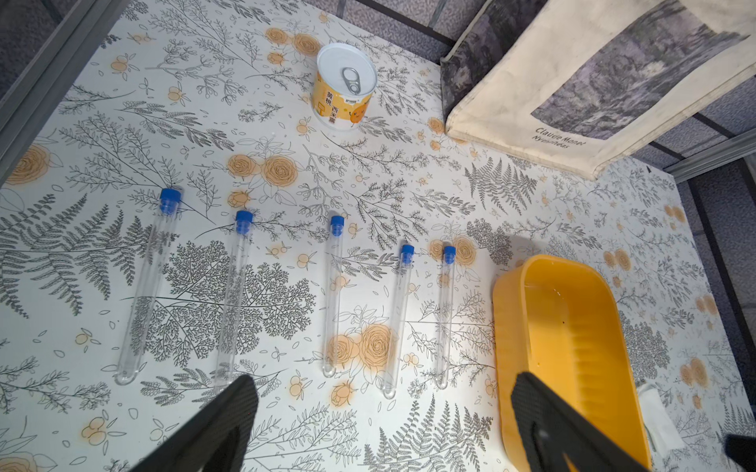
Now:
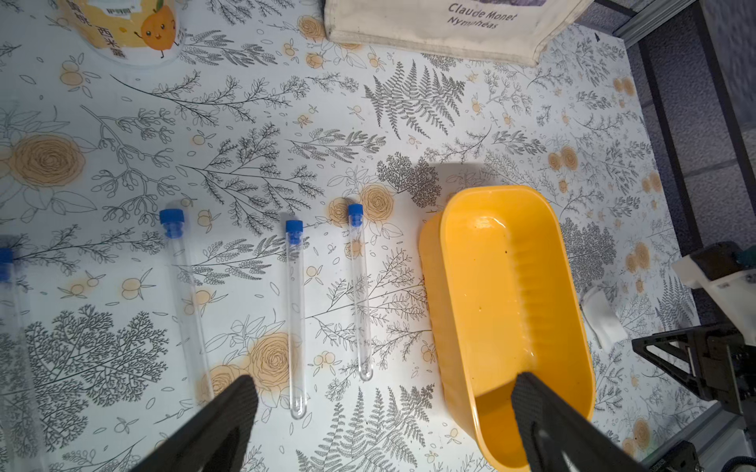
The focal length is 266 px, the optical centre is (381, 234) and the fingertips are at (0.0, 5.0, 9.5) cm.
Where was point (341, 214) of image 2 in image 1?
[438, 252]
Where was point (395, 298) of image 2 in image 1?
[469, 330]
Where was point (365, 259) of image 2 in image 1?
[451, 290]
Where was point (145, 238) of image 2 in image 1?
[317, 231]
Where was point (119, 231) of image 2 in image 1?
[304, 222]
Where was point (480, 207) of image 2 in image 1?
[547, 275]
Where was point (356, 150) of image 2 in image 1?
[454, 209]
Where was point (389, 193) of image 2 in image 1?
[473, 247]
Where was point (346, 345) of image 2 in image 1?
[428, 354]
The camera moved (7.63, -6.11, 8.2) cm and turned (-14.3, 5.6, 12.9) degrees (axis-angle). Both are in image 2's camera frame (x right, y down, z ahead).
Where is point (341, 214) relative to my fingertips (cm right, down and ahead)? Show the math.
In image 1: (438, 252)
Lens distortion: small
Without the rotation = (438, 252) rotated by (14.3, -5.6, -12.9) degrees = (407, 175)
Parallax in x = 407 − 341 = 66 px
Pixels from centre = 407 − 381 = 26 px
Depth = (focal length × move right − pixels from centre × move ahead) ÷ parallax = (266 × 7.63 − 26 × 8.2) ÷ 66 = (2029.58 − 213.2) ÷ 66 = 1816.38 ÷ 66 = 27.5 cm
Right of the camera ≈ -4.2 cm
Down from the camera ≈ -1.9 cm
From the fingertips = (right, down, depth) − fingertips = (-4.2, -1.9, 27.5) − (0.0, 5.0, 9.5) = (-4.2, -6.9, 18.0) cm
Between the fingers? no
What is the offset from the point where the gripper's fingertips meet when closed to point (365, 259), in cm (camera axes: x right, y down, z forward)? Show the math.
In image 1: (451, 290)
Lens distortion: small
Without the rotation = (451, 290) rotated by (14.3, -5.6, -12.9) degrees = (426, 209)
Parallax in x = 426 − 365 = 61 px
Pixels from centre = 426 − 381 = 45 px
Depth = (focal length × move right − pixels from centre × move ahead) ÷ parallax = (266 × 7.63 − 45 × 8.2) ÷ 61 = (2029.58 − 369) ÷ 61 = 1660.58 ÷ 61 = 27.2 cm
Right of the camera ≈ -1.7 cm
Down from the camera ≈ 2.4 cm
From the fingertips = (right, down, depth) − fingertips = (-1.7, 2.4, 27.2) − (0.0, 5.0, 9.5) = (-1.7, -2.6, 17.7) cm
Between the fingers? no
